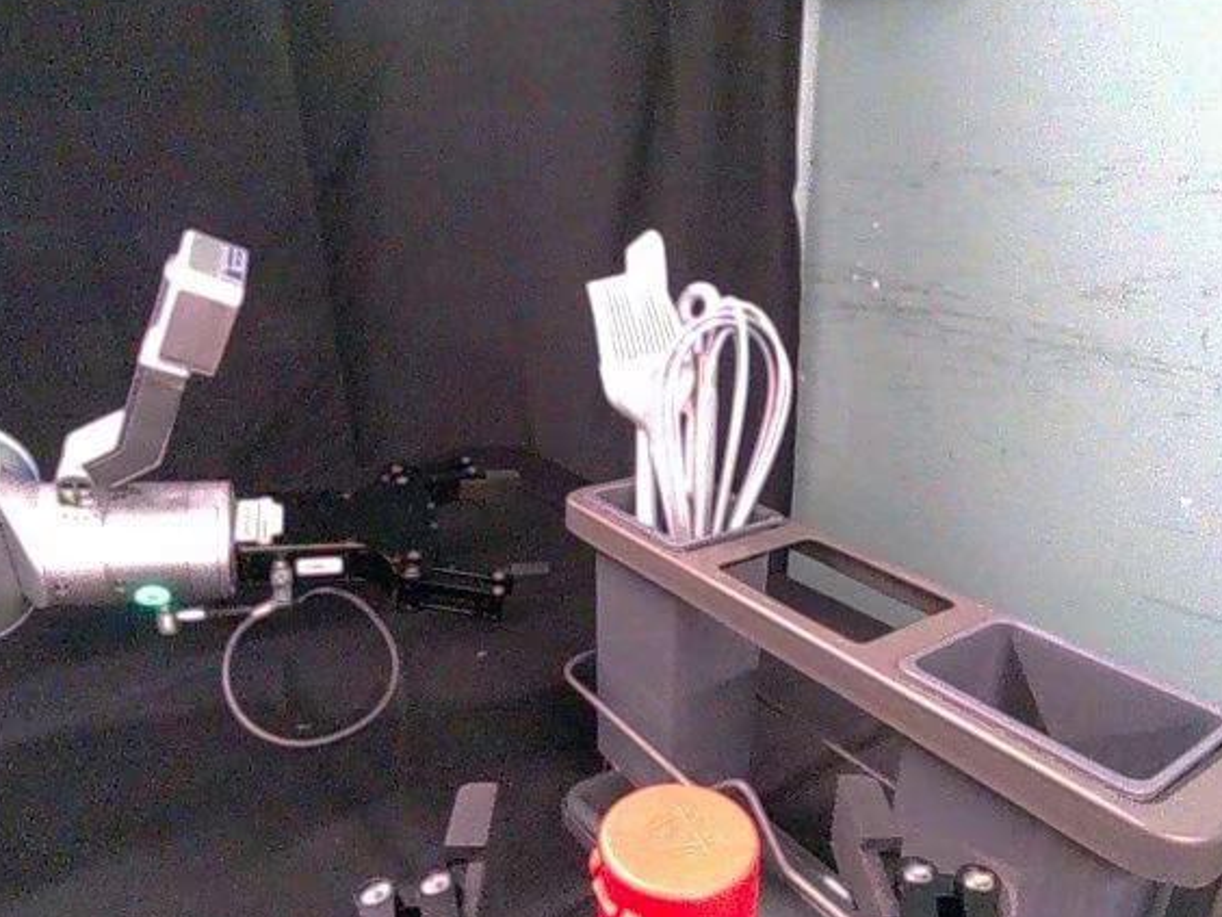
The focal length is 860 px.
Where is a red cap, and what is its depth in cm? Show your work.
Pixel: (679, 892)
Edges: (592, 884), (761, 884)
Span in pixels = 761 − 592 = 169 px
Physical span ≈ 3.0 cm
Distance = focal length × physical span / span in pixels = 860 × 3.0 / 169 = 15.3 cm
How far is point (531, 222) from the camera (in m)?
0.868
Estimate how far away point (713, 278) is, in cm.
93.5
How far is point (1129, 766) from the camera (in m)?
0.220
